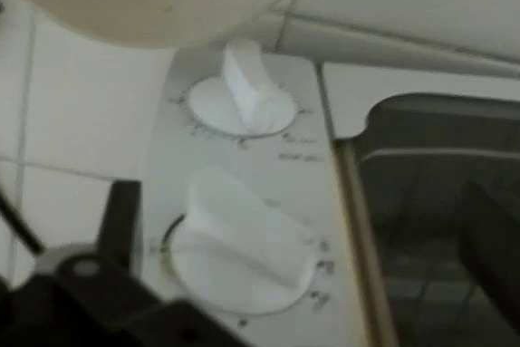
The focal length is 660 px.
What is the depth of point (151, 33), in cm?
24.2
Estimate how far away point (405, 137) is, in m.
0.264
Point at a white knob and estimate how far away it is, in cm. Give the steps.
Position in the image: (237, 100)
Edges: (201, 121), (270, 77)
Size in pixels = sqrt((270 - 201)^2 + (121 - 77)^2) = 82 px
Real size ≈ 3.0 cm
Distance from the camera = focal length * real size / size in pixels = 660 * 3.0 / 82 = 24.1 cm
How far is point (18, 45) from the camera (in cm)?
31.1
